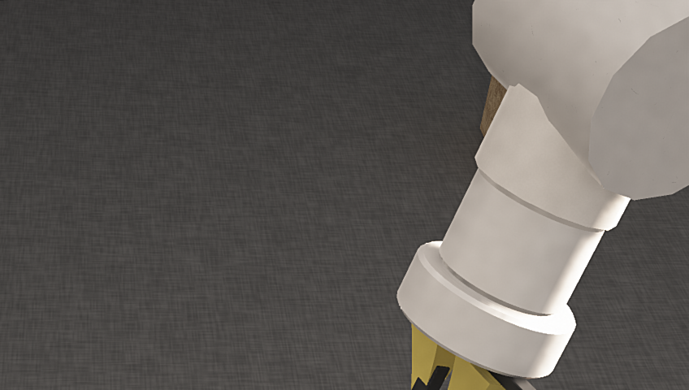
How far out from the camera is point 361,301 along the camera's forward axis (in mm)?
2737

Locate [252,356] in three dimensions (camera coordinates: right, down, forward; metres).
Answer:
(-0.175, 0.306, 2.555)

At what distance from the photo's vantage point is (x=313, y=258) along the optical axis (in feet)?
9.29

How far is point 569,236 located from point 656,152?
0.174 feet

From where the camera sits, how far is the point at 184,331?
258.6 cm

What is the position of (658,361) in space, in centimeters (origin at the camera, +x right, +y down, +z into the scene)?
(63.2, 33.4, 270.7)

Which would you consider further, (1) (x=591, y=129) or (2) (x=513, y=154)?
(2) (x=513, y=154)

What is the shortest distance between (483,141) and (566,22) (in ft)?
0.25

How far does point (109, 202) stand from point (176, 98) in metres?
0.47

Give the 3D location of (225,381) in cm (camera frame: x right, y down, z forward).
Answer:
(-22.0, 34.5, 248.7)

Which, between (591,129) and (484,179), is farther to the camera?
(484,179)

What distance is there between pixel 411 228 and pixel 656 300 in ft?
1.80

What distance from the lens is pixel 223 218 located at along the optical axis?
2.91 metres

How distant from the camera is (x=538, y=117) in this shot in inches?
22.36

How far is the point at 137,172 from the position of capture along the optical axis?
9.860 ft

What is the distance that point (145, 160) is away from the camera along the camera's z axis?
3.05 meters

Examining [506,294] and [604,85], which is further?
[506,294]

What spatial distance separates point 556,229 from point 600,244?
2.49m

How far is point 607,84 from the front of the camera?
0.52 meters

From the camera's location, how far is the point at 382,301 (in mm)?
2746

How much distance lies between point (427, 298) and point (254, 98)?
277.2 centimetres
